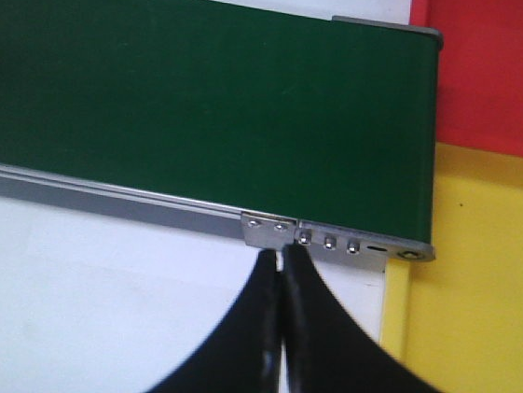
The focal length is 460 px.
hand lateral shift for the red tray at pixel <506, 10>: Right 8 in.
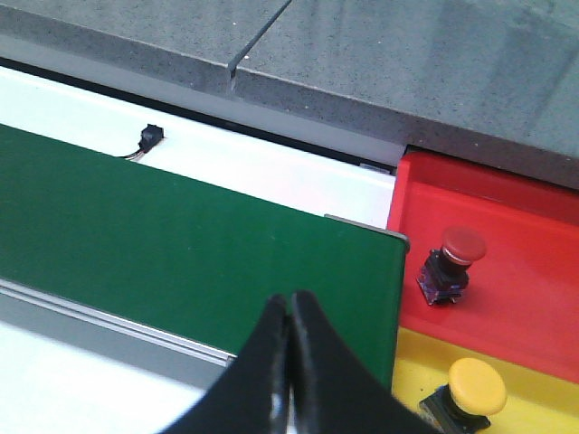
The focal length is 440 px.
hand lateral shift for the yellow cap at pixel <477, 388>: Right 5 in.
